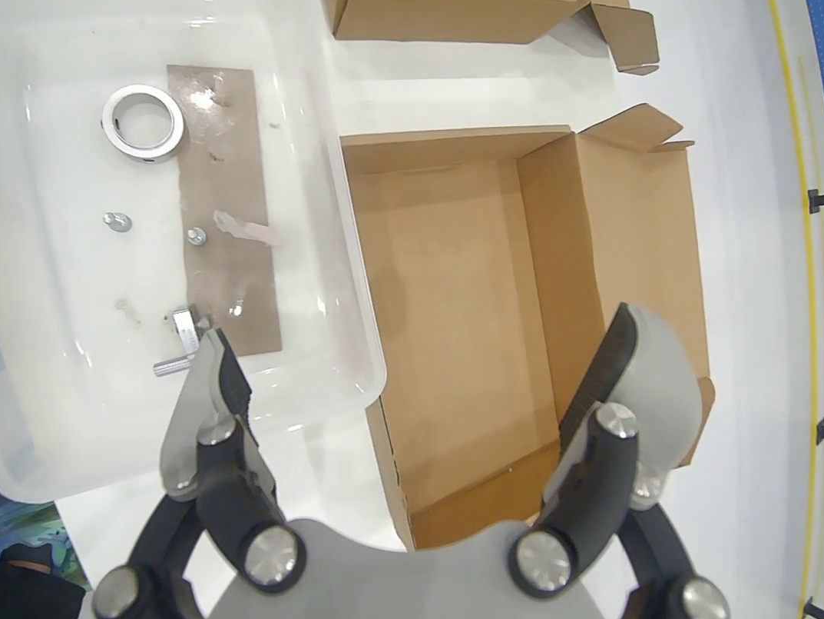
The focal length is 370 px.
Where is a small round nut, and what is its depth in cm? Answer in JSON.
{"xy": [195, 234], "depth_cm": 25.7}
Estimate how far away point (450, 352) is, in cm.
34.6
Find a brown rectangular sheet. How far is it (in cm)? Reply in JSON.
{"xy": [226, 203], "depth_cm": 27.0}
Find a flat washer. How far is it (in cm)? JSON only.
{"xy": [119, 222], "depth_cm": 23.5}
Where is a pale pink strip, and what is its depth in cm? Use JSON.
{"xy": [245, 227], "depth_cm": 27.6}
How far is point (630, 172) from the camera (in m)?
0.40
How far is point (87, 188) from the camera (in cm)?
23.6
